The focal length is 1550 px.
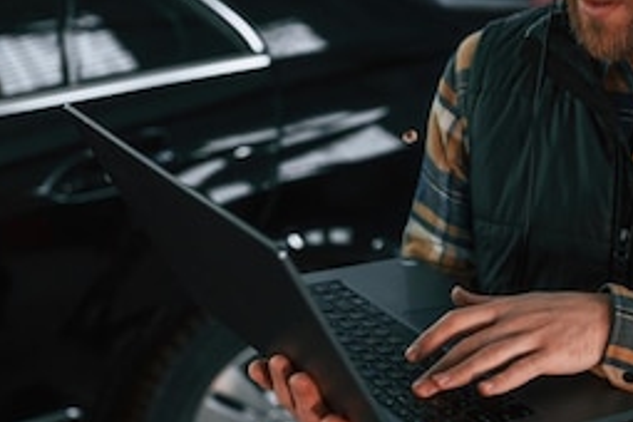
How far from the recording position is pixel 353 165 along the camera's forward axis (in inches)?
112

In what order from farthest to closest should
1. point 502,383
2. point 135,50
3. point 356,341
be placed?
1. point 135,50
2. point 356,341
3. point 502,383

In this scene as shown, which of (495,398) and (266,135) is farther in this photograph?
(266,135)

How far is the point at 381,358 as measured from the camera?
1506mm

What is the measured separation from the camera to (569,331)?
1.31m

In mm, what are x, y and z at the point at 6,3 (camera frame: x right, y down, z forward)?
(-506, -340, 2597)

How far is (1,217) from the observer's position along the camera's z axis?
8.30 feet

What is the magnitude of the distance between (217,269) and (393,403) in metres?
0.21

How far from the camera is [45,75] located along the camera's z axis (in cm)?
260

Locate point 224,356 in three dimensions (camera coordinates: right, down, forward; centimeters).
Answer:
(-16, 26, 283)

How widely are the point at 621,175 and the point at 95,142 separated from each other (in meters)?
0.54

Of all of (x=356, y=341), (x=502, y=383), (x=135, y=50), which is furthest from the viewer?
(x=135, y=50)

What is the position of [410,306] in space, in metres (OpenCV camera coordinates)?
(0.10, 0.10, 1.59)

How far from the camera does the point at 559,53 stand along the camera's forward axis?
1.51m

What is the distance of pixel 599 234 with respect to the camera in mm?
1473

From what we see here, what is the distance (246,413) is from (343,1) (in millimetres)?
785

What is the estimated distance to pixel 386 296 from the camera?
5.28 feet

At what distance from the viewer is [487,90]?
5.19ft

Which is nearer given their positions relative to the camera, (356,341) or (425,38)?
(356,341)

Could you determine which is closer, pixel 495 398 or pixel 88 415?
pixel 495 398

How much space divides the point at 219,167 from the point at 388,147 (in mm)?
343

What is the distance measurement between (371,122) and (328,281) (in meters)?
1.22

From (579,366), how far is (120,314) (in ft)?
4.89
